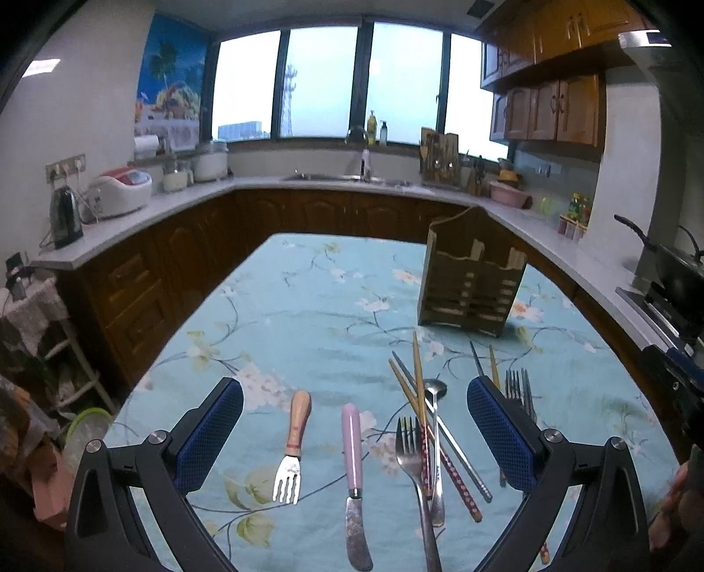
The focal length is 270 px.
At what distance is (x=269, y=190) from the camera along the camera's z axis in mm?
1437

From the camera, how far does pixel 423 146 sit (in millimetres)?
1683

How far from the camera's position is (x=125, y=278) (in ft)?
2.306

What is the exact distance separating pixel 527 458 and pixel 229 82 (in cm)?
271.0

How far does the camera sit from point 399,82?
156.5 cm

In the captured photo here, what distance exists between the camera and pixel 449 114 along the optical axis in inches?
63.11

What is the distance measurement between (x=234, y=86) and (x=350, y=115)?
1.069 metres

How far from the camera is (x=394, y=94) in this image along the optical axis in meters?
1.618

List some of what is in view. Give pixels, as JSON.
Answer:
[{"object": "floral cloth", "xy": [307, 308]}, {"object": "pink-handled knife", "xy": [354, 474]}, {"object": "steel fork", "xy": [413, 474]}, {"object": "wood-handled fork", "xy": [292, 445]}, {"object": "spoon", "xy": [435, 440]}]

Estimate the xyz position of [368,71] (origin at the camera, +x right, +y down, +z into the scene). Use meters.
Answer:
(0.117, -1.709, 1.556)

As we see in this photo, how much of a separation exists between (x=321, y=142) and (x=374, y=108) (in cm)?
46.8

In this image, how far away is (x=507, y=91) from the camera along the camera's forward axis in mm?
1347

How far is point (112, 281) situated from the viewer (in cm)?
64.6

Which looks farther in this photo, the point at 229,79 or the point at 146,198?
the point at 229,79

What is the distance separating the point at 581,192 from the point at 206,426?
163.7cm

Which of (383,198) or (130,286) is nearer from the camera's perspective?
(130,286)

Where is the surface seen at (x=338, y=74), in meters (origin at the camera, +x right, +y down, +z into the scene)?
(-0.111, -1.730, 1.607)
